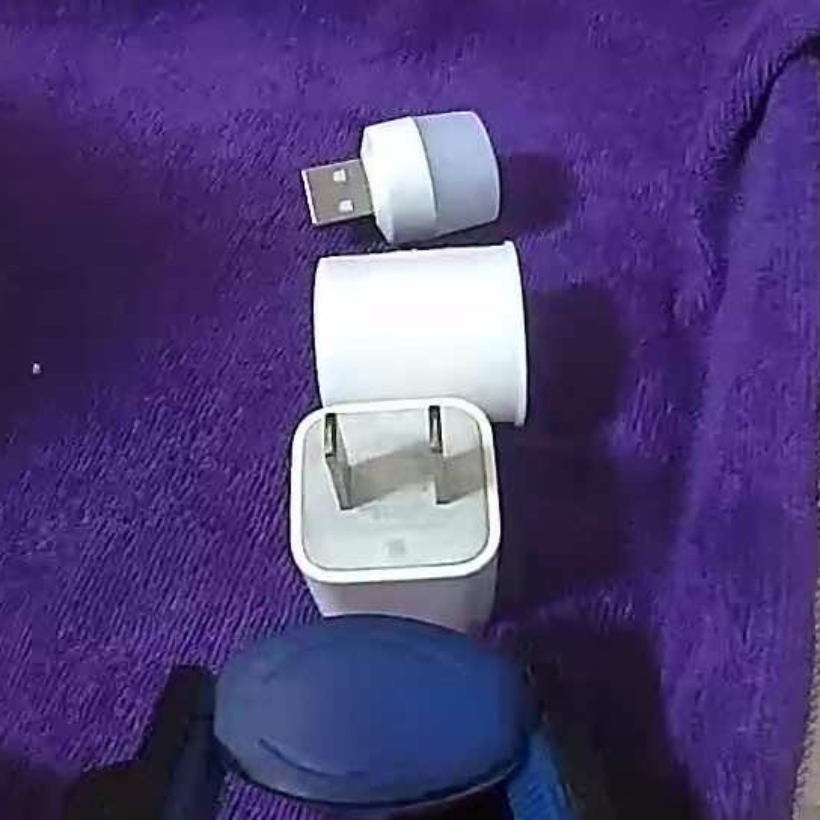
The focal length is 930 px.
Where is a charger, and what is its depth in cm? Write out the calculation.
Location: (391, 484)
Edge pixels: (290, 514), (501, 514)
Size in pixels = 501 − 290 = 211 px
True size ≈ 2.8 cm
Distance = focal length × true size / size in pixels = 930 × 2.8 / 211 = 12.3 cm
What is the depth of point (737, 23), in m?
0.157
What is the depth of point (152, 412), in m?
0.164
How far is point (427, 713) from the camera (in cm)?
10.4
